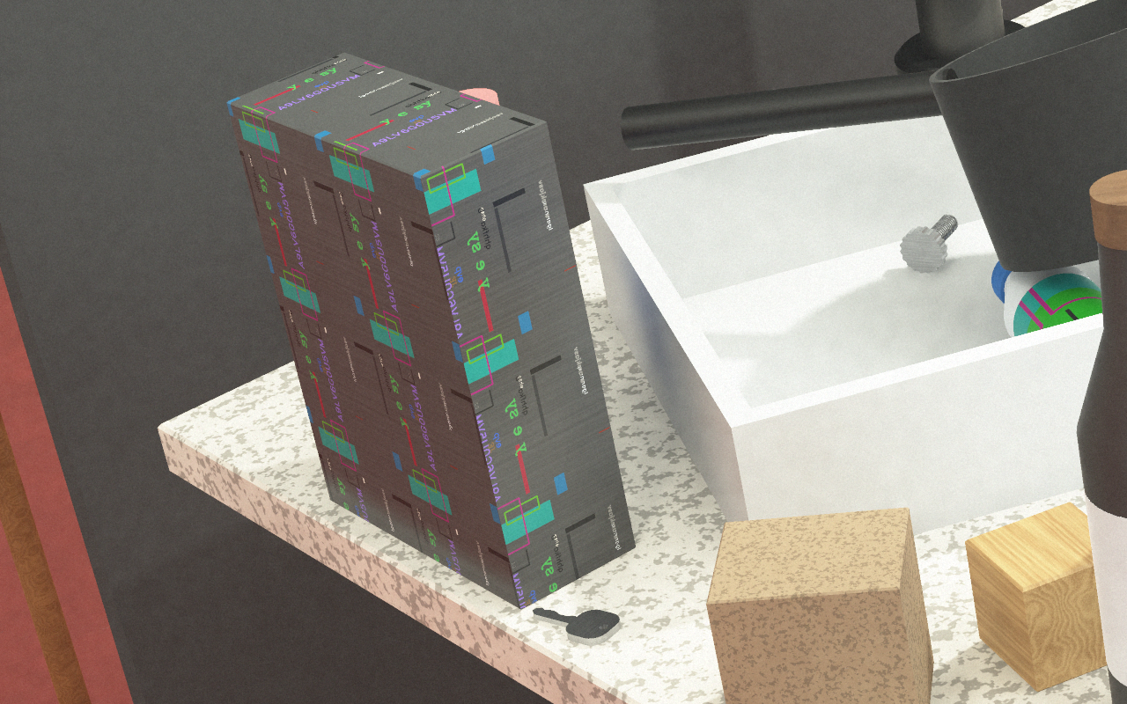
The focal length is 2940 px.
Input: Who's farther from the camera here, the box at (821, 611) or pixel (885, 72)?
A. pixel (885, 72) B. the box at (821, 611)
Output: A
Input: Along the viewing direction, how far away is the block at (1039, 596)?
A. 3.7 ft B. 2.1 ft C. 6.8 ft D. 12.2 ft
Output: A
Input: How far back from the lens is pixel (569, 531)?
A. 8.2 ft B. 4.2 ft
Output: B
